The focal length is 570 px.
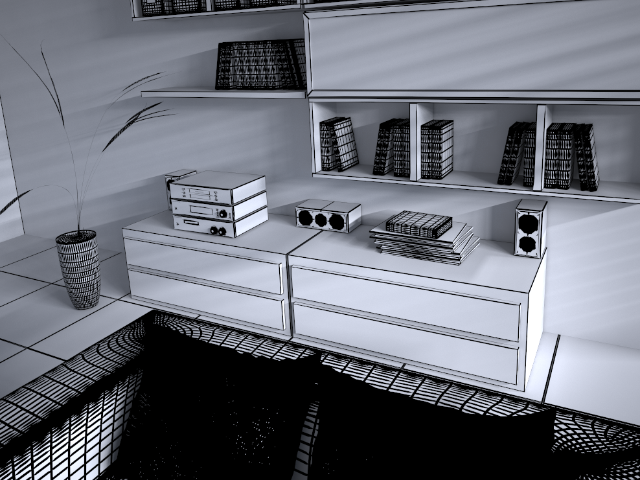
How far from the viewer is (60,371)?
1747mm

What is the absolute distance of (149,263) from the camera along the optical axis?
10.8 feet

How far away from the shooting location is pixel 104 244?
434 cm

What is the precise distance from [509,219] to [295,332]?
1204 mm

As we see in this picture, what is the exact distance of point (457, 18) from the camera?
2328 mm

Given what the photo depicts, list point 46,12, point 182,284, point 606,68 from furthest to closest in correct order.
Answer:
1. point 46,12
2. point 182,284
3. point 606,68

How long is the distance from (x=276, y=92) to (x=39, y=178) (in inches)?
101

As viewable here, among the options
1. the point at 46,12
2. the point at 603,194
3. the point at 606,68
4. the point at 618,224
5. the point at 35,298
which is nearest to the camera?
the point at 606,68

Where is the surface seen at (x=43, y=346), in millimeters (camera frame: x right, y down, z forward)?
(-1430, 544, 3022)

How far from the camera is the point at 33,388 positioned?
5.46ft

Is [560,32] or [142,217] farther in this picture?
[142,217]

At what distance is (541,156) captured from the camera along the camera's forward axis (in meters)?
2.38

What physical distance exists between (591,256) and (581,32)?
107 centimetres

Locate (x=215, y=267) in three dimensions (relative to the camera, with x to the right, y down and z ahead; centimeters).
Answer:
(-56, 15, 307)

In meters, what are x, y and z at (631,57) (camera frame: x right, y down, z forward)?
(1.17, -0.68, 2.09)

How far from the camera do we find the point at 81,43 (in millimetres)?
3805

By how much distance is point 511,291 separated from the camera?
2.36 m

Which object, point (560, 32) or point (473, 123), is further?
point (473, 123)

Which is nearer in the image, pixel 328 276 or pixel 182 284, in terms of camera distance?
pixel 328 276

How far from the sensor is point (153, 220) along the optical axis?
347cm

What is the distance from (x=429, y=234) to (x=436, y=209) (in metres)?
0.39

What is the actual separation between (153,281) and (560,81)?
2.38m

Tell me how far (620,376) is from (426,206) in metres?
1.15
